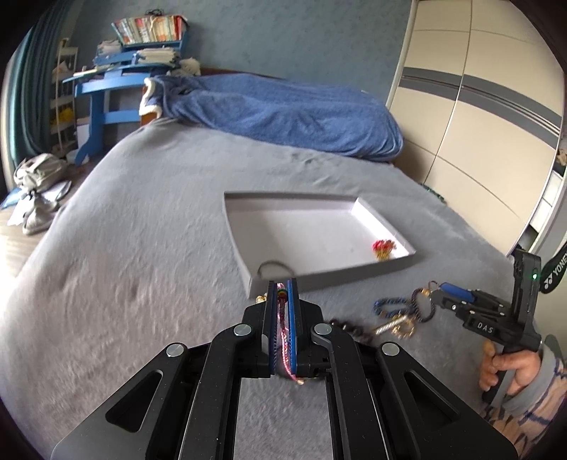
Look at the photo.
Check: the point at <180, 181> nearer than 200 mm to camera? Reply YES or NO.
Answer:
NO
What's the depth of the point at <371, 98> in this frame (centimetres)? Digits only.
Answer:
110.5
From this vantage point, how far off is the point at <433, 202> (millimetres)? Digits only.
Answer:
755
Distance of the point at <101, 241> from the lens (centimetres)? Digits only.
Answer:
22.3
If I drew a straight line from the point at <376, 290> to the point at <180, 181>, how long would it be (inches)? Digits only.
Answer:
16.5
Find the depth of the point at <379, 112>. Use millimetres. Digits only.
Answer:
1006
